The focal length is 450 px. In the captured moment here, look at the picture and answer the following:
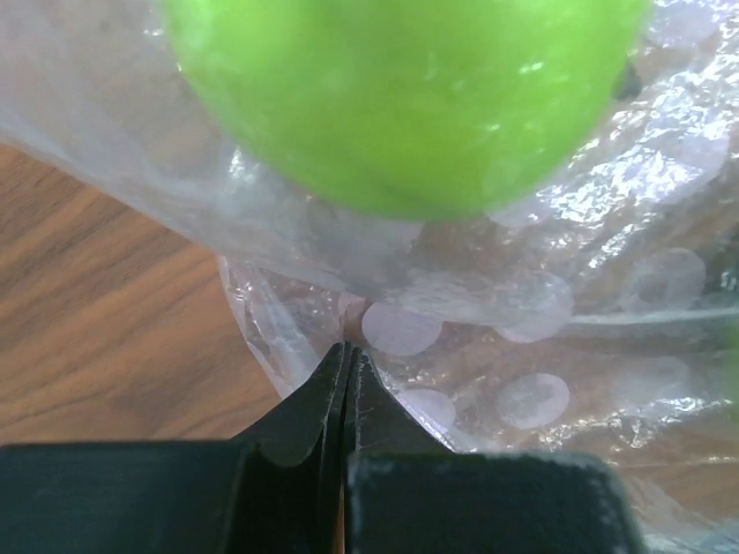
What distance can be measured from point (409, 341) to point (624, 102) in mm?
94

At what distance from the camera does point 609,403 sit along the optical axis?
161mm

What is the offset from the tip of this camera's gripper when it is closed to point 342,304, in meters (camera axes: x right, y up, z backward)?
(-0.003, 0.017, -0.001)

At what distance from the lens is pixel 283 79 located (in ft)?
0.368

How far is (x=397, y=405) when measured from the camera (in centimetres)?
9.5

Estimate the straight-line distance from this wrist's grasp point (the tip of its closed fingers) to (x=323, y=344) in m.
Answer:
0.012

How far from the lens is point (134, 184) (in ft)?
0.436

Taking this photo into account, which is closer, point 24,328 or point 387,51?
point 387,51

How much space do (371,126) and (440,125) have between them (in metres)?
0.018

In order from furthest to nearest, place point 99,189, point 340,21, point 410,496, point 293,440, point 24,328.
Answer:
point 24,328, point 99,189, point 340,21, point 293,440, point 410,496

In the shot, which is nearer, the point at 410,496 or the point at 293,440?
the point at 410,496

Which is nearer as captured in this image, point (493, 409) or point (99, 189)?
point (99, 189)

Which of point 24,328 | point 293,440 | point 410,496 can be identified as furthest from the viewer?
point 24,328

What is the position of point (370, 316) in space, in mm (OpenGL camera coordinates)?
(-2, -12, -151)

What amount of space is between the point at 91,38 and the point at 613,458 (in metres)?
0.221

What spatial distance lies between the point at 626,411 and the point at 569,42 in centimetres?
12.7

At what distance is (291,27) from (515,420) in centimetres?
14.6

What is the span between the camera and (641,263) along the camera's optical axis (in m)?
0.136

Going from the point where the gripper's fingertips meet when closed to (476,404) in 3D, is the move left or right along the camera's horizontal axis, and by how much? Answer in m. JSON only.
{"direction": "right", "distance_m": 0.044}

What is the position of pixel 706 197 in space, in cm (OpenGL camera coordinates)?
(9.4, 2.4, -12.7)

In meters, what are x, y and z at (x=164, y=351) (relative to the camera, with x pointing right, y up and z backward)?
(-0.075, -0.025, -0.159)

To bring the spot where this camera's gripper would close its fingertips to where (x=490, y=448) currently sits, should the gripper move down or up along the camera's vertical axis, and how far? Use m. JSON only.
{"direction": "down", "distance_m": 0.040}

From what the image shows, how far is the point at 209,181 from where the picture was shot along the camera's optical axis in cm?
13.3

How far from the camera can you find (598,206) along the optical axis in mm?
129

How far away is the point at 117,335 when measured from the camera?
0.156 meters

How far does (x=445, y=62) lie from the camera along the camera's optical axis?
11.0cm

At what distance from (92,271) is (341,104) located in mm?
99
